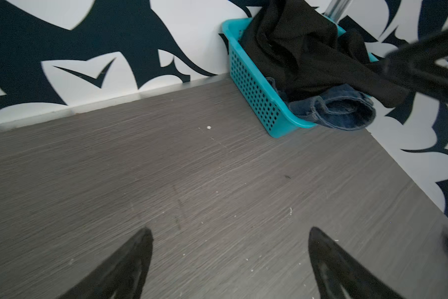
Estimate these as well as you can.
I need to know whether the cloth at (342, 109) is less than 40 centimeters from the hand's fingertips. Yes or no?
Yes
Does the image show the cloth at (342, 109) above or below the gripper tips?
Above
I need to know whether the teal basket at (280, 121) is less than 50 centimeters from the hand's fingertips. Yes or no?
Yes
